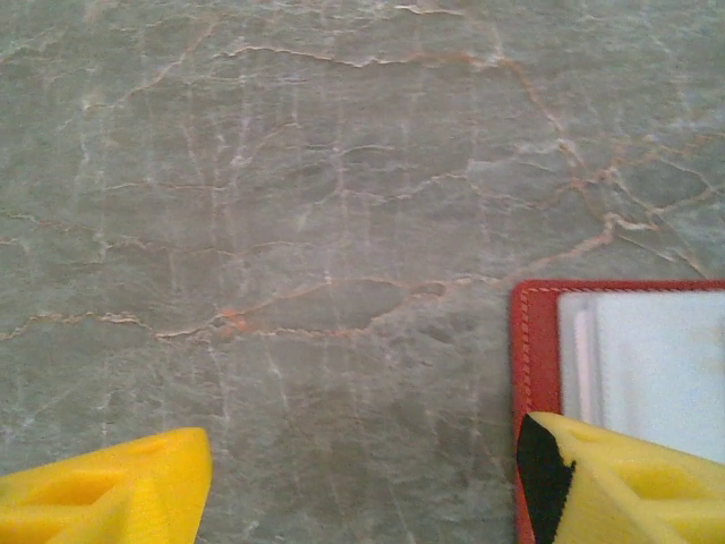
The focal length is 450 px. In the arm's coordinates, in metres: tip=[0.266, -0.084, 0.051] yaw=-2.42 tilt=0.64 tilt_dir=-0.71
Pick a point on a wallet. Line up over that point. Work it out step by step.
Wallet: pixel (603, 350)
Where the gripper would land: (379, 412)
Gap right in the image: about 0.065 m
Gap up in the image: about 0.018 m
Image right, in the arm's axes = (cos(yaw), sin(yaw)) = (cos(-2.42), sin(-2.42)) = (-0.751, -0.661)
Image up, in the arm's axes = (-sin(yaw), cos(yaw)) = (0.661, -0.751)
Move = gap right * image right + gap up * image up = 0.065 * (-0.751, -0.661) + 0.018 * (0.661, -0.751) = (-0.037, -0.056) m
Goal = tip + move = (0.266, -0.084) + (-0.037, -0.056) = (0.229, -0.140) m
Distance to move = sqrt((-0.037)^2 + (-0.056)^2) = 0.067 m
Lined up before moving (within 0.02 m)? 0.067 >= 0.02, so no
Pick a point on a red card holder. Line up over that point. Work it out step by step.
Red card holder: pixel (535, 299)
Where the gripper would land: (379, 412)
Gap right in the image: about 0.048 m
Gap up in the image: about 0.034 m
Image right, in the arm's axes = (cos(yaw), sin(yaw)) = (cos(-2.42), sin(-2.42)) = (-0.751, -0.661)
Image up, in the arm's axes = (-sin(yaw), cos(yaw)) = (0.661, -0.751)
Move = gap right * image right + gap up * image up = 0.048 * (-0.751, -0.661) + 0.034 * (0.661, -0.751) = (-0.014, -0.057) m
Goal = tip + move = (0.266, -0.084) + (-0.014, -0.057) = (0.252, -0.141) m
Distance to move = sqrt((-0.014)^2 + (-0.057)^2) = 0.059 m
Lined up before moving (within 0.02 m)? 0.059 >= 0.02, so no
